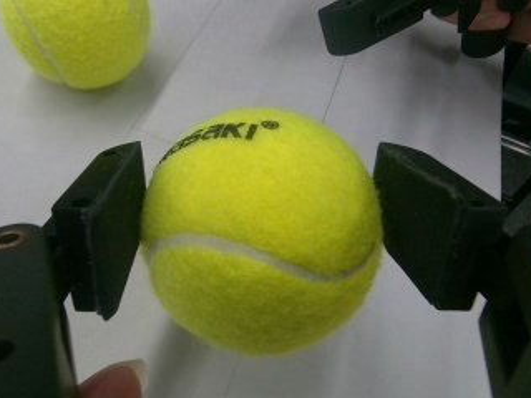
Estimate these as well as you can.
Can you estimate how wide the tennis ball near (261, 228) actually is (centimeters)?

6.1 cm

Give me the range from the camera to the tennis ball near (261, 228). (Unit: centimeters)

7.7 cm

